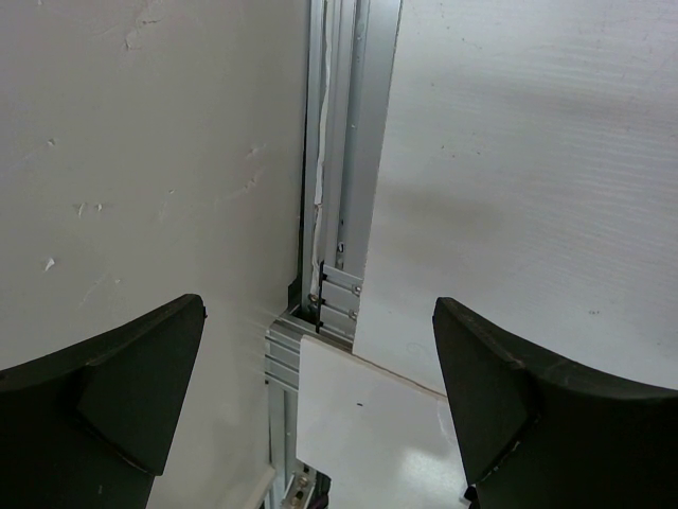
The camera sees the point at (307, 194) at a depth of 38.3 cm.
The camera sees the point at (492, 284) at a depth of 28.2 cm.
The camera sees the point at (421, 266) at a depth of 30.3 cm.
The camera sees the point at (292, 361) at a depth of 43.7 cm.
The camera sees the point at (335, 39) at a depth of 28.2 cm.
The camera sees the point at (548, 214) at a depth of 24.2 cm.
